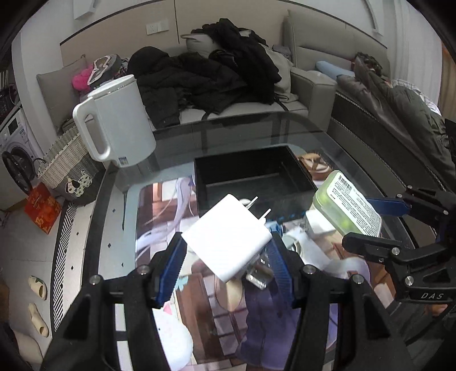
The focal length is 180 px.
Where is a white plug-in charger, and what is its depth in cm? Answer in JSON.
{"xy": [228, 235], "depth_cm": 9.7}
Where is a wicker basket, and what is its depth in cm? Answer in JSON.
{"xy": [76, 187], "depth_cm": 75.5}
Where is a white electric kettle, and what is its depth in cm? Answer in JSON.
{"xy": [114, 104], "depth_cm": 30.0}
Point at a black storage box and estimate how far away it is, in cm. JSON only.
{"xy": [271, 174], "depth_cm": 35.2}
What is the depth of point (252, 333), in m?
0.168
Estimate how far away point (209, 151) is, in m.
0.433
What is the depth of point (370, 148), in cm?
74.9
